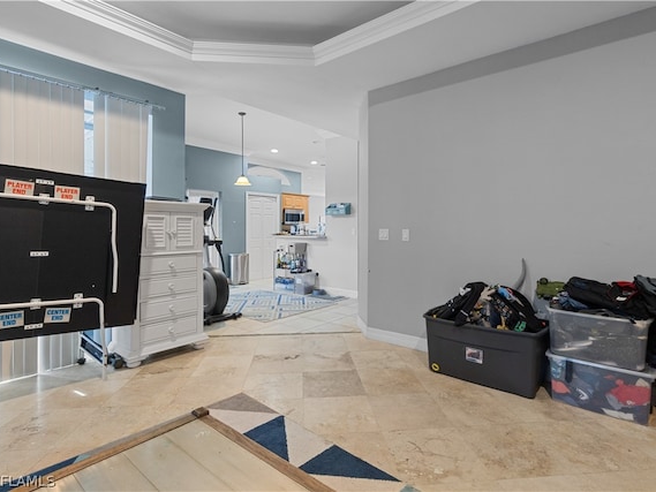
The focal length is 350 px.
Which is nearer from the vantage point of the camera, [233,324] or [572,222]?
[572,222]

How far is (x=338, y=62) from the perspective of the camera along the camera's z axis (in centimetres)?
296

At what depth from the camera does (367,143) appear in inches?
141

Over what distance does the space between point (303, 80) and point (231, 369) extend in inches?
106

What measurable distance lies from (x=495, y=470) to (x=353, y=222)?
4524 mm

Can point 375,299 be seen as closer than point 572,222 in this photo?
No

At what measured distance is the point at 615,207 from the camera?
224cm

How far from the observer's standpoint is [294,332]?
3.79 m

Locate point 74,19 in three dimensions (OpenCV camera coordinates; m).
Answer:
(-1.75, -1.57, 2.46)

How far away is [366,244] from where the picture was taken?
12.0ft

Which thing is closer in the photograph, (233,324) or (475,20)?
(475,20)

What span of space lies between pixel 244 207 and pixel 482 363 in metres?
6.27

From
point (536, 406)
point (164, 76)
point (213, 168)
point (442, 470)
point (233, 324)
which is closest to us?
point (442, 470)

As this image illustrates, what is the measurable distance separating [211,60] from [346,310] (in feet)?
10.9

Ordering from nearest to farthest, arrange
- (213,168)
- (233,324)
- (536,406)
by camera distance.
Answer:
(536,406)
(233,324)
(213,168)

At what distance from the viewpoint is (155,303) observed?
291cm

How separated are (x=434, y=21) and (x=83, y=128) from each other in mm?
2898

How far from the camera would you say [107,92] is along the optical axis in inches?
123

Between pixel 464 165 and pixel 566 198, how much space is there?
81cm

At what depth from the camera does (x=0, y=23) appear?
2526 mm

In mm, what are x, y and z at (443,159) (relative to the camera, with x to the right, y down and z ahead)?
(1025, -766, 3015)

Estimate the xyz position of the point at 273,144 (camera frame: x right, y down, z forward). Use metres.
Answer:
(-1.08, -2.05, 7.02)

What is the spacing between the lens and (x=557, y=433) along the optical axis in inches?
72.8
